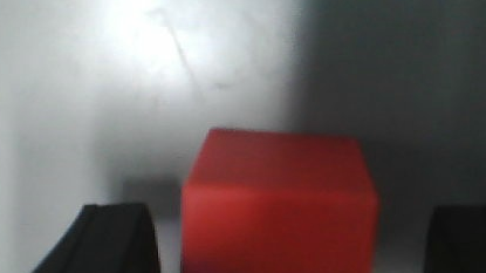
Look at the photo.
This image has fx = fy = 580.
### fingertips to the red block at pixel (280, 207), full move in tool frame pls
Left by 0.001 m, up by 0.016 m, back by 0.014 m.

